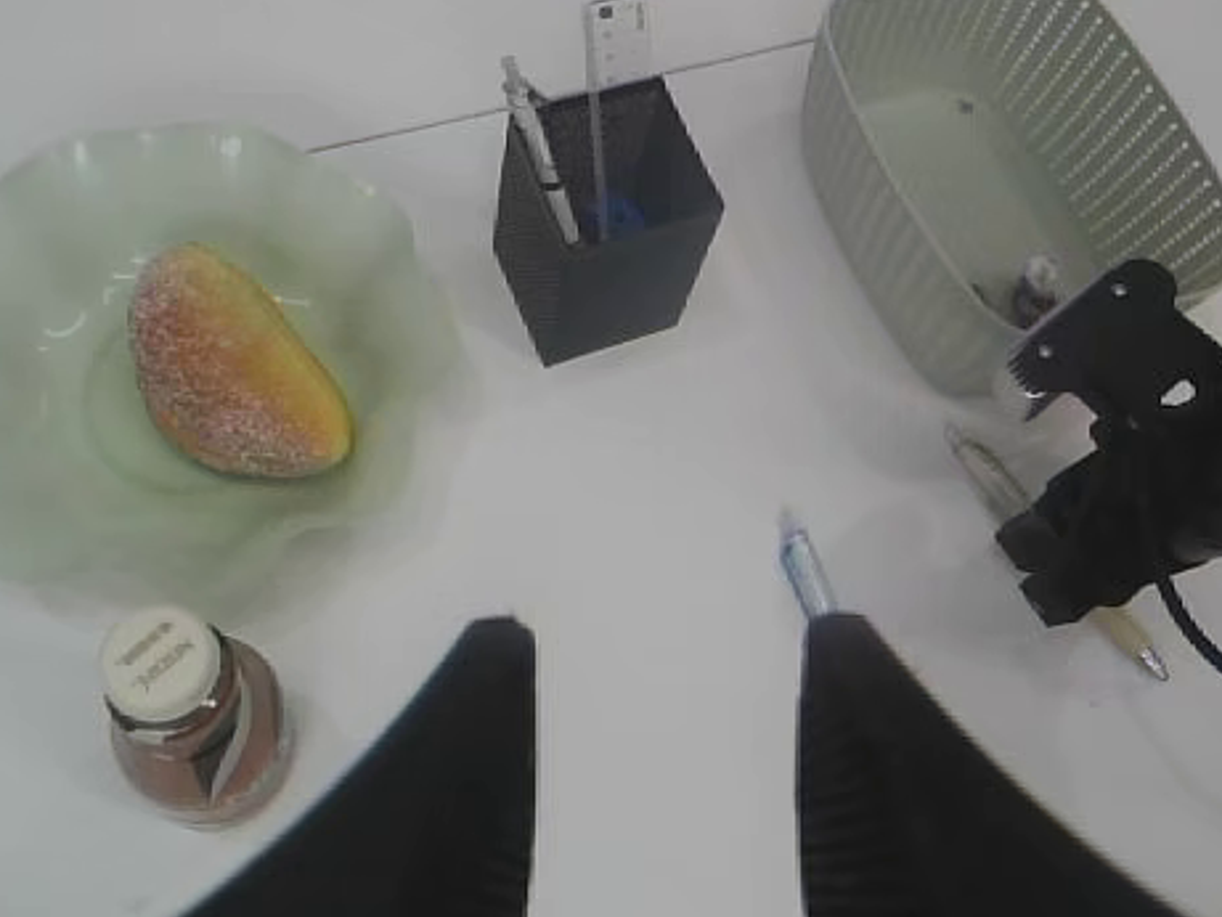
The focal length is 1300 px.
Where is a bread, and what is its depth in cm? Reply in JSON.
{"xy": [234, 385], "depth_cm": 52.7}
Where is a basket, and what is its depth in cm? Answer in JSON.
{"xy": [990, 120], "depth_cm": 74.3}
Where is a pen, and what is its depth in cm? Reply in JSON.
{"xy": [995, 483], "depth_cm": 63.7}
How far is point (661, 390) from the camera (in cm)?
63.4
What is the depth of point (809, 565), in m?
0.596
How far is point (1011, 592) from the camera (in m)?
0.616
